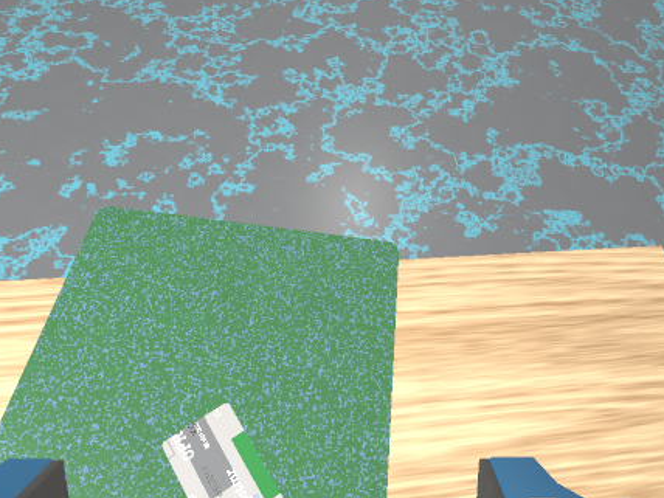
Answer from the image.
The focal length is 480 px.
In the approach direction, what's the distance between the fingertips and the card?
roughly 218 mm
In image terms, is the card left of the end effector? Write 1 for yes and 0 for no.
1
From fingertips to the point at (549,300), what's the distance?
roughly 405 mm
